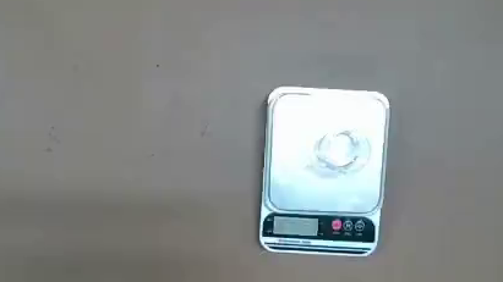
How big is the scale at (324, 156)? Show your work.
Actual size: about 20.1 cm
Edge pixels: (319, 253), (329, 90)
Size in pixels = sqrt((329 - 319)^2 + (253 - 90)^2) = 163 px
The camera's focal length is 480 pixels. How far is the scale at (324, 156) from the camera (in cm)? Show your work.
Distance from the camera = focal length * actual size / size in pixels = 480 * 20.1 / 163 = 59.2 cm
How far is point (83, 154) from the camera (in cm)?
60.3
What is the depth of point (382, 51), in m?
0.58
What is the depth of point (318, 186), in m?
0.57
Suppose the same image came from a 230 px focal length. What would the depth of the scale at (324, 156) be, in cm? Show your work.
Distance from the camera = focal length * actual size / size in pixels = 230 * 20.1 / 163 = 28.4 cm
